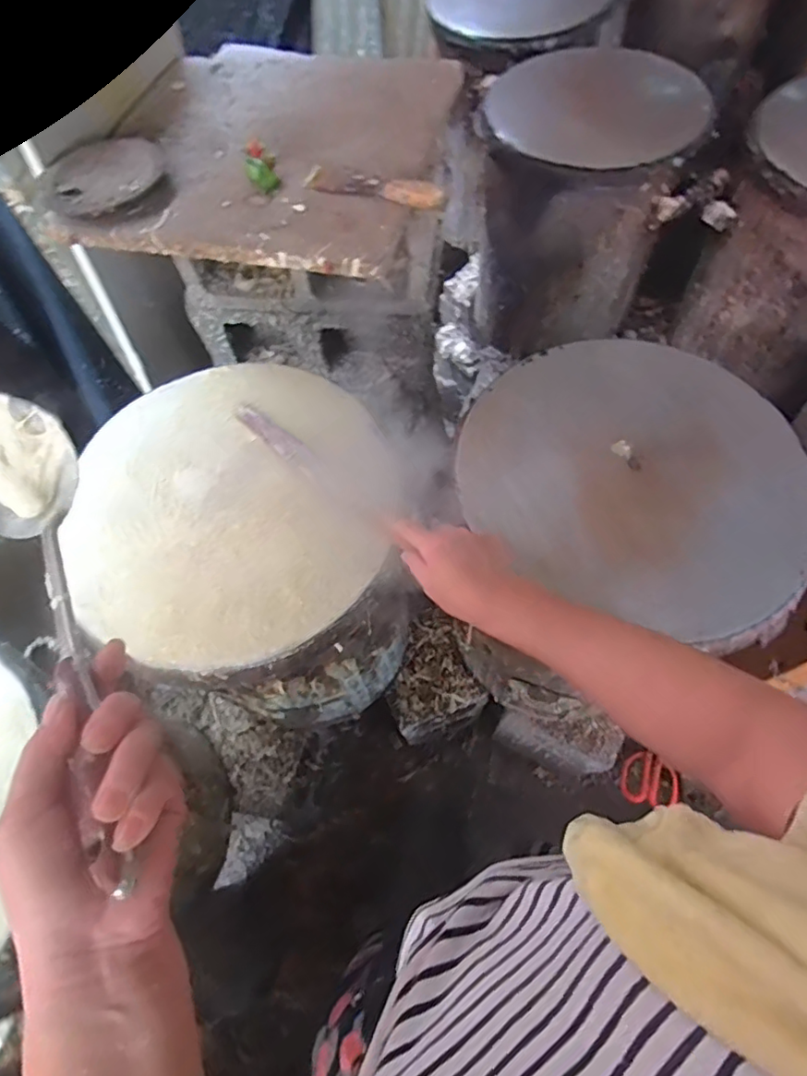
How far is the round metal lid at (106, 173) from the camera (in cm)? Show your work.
Opposite edges: (47, 196), (164, 157)
Real span ≈ 14.9 cm
Apparent span = sqrt((164 - 47)^2 + (196 - 157)^2) = 123 px
Focal length ≈ 560 px
Depth = focal length * real span / apparent span = 560 * 14.9 / 123 = 67.8 cm
